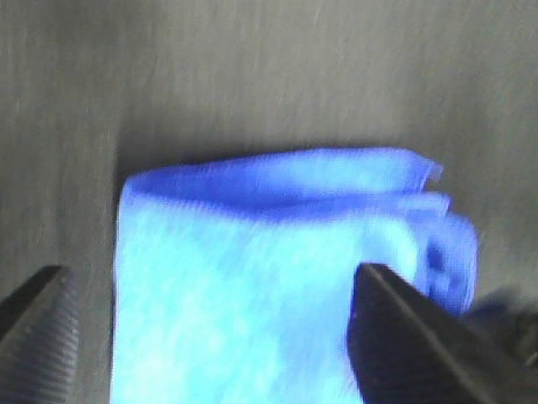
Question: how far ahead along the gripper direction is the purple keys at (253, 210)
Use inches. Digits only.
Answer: Can't see any purple keys.

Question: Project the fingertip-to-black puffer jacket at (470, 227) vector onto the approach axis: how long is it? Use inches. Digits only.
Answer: Not in frame.

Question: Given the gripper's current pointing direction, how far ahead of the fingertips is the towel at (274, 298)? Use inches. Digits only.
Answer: 4.2

